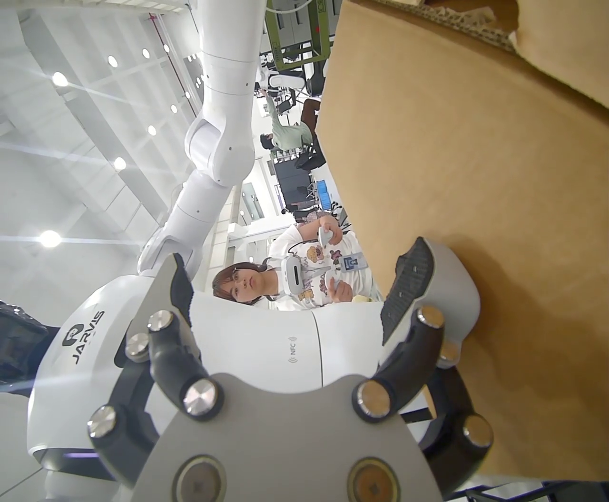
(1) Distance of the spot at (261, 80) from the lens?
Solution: around 318.1cm
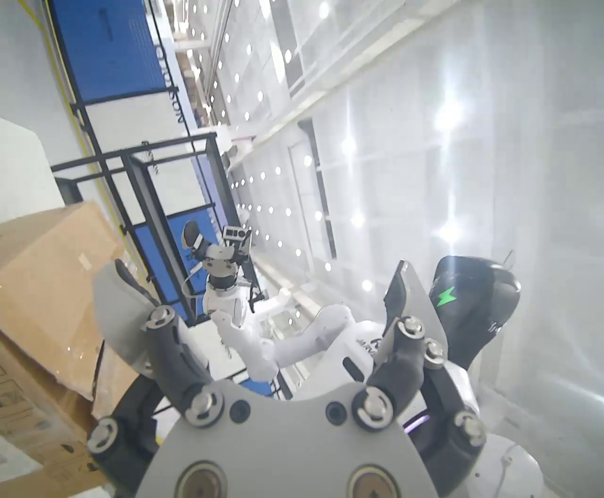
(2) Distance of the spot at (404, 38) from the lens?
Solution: around 344.9cm
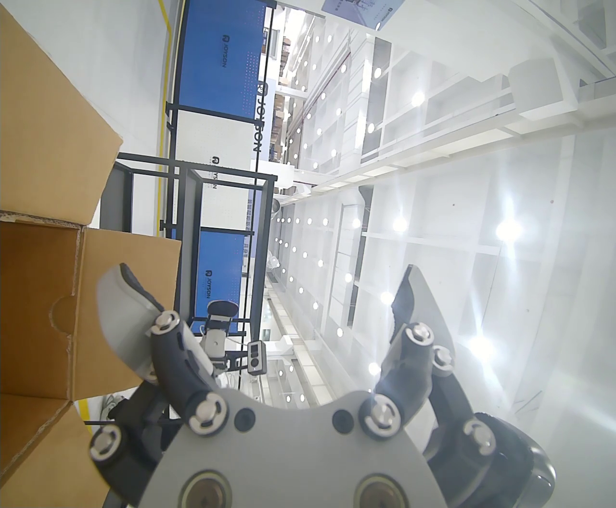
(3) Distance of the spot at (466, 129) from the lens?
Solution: around 358.9cm
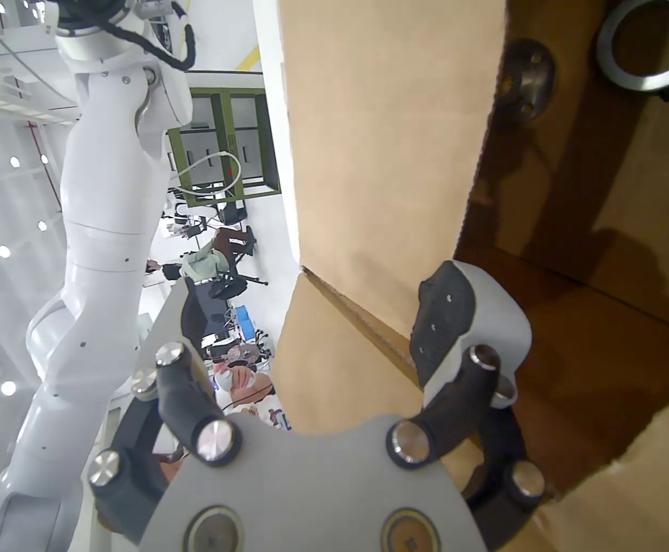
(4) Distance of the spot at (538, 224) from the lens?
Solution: around 18.9cm
